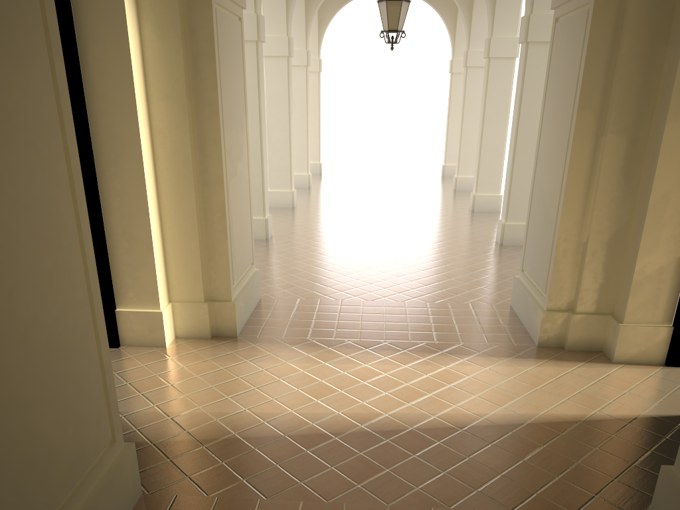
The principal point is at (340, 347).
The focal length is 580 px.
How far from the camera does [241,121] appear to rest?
695 centimetres

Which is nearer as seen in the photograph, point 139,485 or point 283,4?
point 139,485

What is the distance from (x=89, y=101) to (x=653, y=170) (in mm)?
5502

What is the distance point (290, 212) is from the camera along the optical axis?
48.1 feet

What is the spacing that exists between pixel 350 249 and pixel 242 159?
4.21m

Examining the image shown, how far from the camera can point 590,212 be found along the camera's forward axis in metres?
6.12

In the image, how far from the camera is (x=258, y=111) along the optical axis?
35.5 feet

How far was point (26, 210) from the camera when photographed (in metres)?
2.74

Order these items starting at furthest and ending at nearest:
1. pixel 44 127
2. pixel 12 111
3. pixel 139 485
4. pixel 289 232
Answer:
pixel 289 232
pixel 139 485
pixel 44 127
pixel 12 111

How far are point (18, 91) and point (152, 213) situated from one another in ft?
11.5

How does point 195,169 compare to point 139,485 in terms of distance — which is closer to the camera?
point 139,485

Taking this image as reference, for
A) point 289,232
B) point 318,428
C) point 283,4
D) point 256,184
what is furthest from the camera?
point 283,4

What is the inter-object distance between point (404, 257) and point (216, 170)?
16.2ft

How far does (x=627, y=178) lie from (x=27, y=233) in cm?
552

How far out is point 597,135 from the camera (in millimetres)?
5844

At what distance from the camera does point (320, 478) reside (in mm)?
4320

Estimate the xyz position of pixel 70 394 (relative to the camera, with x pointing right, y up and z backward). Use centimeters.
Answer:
(-148, -25, -319)

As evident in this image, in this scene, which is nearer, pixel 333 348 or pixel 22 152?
pixel 22 152

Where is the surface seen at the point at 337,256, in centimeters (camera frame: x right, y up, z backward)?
(-5, 165, -1050)

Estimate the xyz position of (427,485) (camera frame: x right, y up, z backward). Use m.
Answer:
(0.64, -1.01, -4.25)

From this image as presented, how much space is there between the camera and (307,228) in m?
12.8

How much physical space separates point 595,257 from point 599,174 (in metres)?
0.87

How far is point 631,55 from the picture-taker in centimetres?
546
